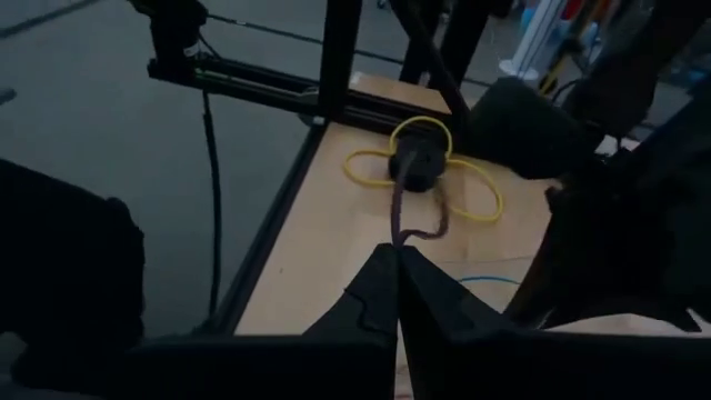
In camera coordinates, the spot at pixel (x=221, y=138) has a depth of 1.58 metres.
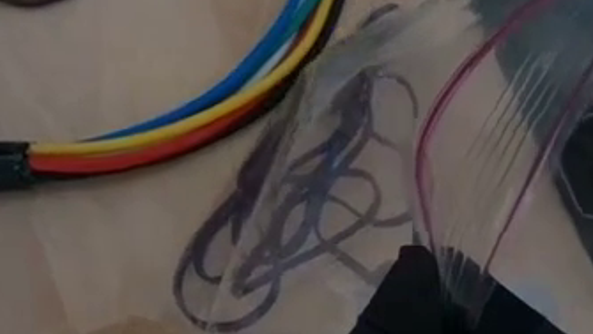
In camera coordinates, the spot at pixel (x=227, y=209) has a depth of 0.22 metres.
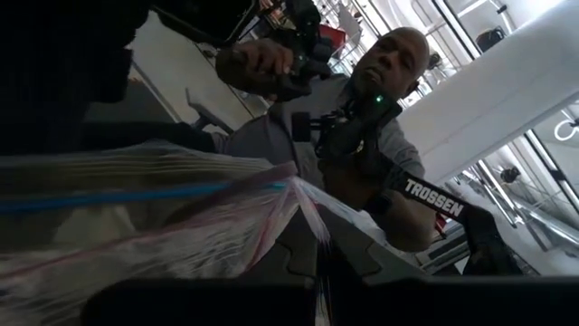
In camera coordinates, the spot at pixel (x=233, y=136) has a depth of 0.84 metres.
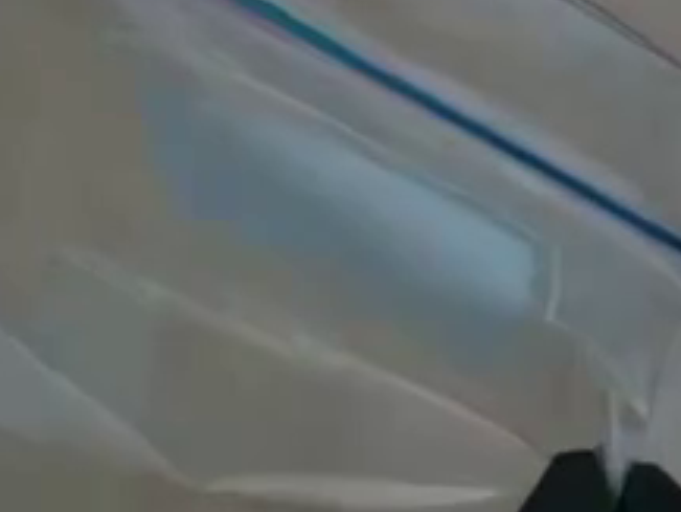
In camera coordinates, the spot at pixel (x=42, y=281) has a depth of 0.21 metres.
